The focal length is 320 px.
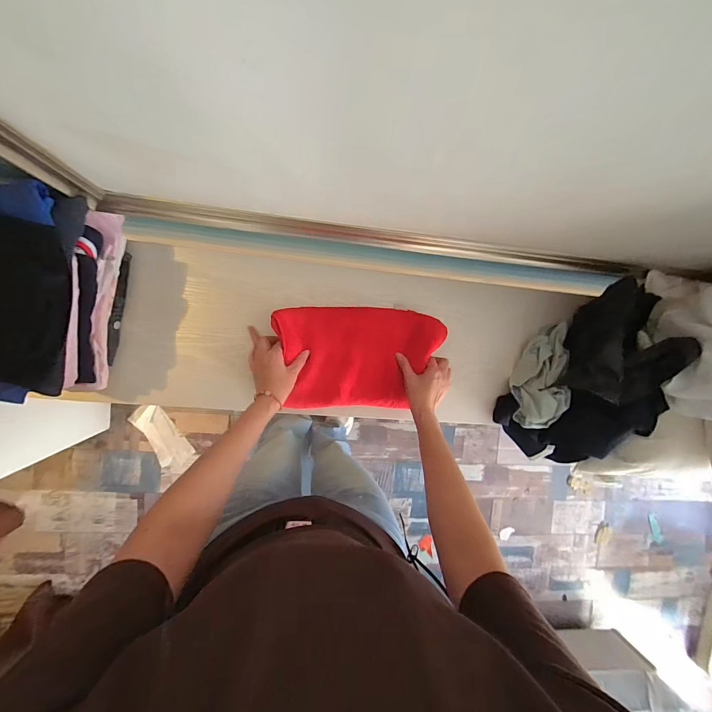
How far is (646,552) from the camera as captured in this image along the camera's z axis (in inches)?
60.46

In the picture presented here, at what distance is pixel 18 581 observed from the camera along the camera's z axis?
113.2cm

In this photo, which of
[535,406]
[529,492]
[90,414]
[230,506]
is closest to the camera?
[230,506]

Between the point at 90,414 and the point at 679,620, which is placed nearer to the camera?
the point at 90,414

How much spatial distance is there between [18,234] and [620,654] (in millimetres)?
2160

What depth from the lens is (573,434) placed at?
0.59 m

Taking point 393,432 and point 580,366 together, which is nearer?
point 580,366

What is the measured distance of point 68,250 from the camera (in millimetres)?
419

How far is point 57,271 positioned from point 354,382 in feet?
1.50

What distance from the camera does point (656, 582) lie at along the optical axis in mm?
1467

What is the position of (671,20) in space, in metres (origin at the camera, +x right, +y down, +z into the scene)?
(0.629, -0.669, 0.632)

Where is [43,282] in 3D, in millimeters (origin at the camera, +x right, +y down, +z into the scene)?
(-404, -95, 410)

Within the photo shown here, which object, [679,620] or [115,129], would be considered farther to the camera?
[679,620]

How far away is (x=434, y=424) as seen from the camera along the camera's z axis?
0.51 meters

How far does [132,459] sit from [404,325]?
1216 mm

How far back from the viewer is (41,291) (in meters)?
0.41

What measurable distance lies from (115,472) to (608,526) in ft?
7.03

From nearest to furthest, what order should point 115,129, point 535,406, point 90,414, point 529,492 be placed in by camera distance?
point 115,129, point 535,406, point 90,414, point 529,492

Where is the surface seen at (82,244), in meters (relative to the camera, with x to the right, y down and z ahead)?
(-0.385, -0.157, 0.446)

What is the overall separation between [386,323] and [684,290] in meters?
0.49

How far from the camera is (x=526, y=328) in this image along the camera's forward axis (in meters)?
0.66

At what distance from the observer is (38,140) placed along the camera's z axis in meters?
0.34

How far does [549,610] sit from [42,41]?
2.21 m
